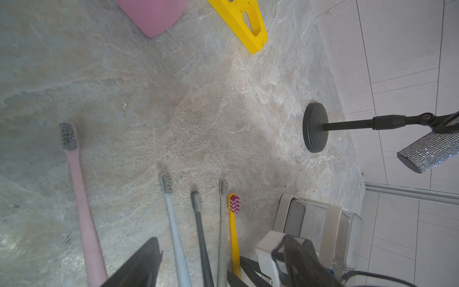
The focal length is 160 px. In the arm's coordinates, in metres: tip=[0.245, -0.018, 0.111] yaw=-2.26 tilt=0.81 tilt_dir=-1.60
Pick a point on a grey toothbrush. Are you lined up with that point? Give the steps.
Grey toothbrush: at (165, 177)
Where the gripper would land, going straight down: (165, 202)
Error right in the image ~ -0.003 m
Error up in the image ~ 0.025 m
Image right, in the arm's axes = (cos(yaw), sin(yaw)) = (cos(-2.26), sin(-2.26)) = (-0.636, -0.772)
Image up, in the arm's axes = (-sin(yaw), cos(yaw)) = (0.772, -0.636)
Move = error right * image right + error up * image up = -0.003 * (-0.636, -0.772) + 0.025 * (0.772, -0.636) = (0.021, -0.014) m
Target = tip + move = (0.245, -0.018) + (0.021, -0.014) = (0.266, -0.032) m
Length of the move = sqrt(0.021**2 + (-0.014)**2) = 0.025 m
Lined up (within 0.02 m)? 0.025 >= 0.02, so no
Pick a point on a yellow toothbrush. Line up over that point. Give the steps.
Yellow toothbrush: at (233, 198)
Where the gripper would land, going straight down: (165, 202)
Error right in the image ~ 0.088 m
Error up in the image ~ -0.011 m, ignoring height (the point only appears above the landing spot because of the viewpoint)
Image right, in the arm's axes = (cos(yaw), sin(yaw)) = (cos(-2.26), sin(-2.26)) = (-0.636, -0.772)
Image up, in the arm's axes = (-sin(yaw), cos(yaw)) = (0.772, -0.636)
Move = error right * image right + error up * image up = 0.088 * (-0.636, -0.772) + (-0.011) * (0.772, -0.636) = (-0.064, -0.061) m
Target = tip + move = (0.245, -0.018) + (-0.064, -0.061) = (0.181, -0.079) m
Length of the move = sqrt((-0.064)**2 + (-0.061)**2) = 0.088 m
Lined up to begin with (within 0.02 m)? 0.088 >= 0.02, so no
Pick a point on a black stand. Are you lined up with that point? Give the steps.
Black stand: at (316, 126)
Where the gripper would land, going straight down: (165, 202)
Error right in the image ~ 0.340 m
Error up in the image ~ 0.100 m
Image right, in the arm's axes = (cos(yaw), sin(yaw)) = (cos(-2.26), sin(-2.26)) = (-0.636, -0.772)
Image up, in the arm's axes = (-sin(yaw), cos(yaw)) = (0.772, -0.636)
Move = error right * image right + error up * image up = 0.340 * (-0.636, -0.772) + 0.100 * (0.772, -0.636) = (-0.139, -0.326) m
Target = tip + move = (0.245, -0.018) + (-0.139, -0.326) = (0.106, -0.344) m
Length of the move = sqrt((-0.139)**2 + (-0.326)**2) = 0.354 m
Lined up (within 0.02 m)? 0.354 >= 0.02, so no
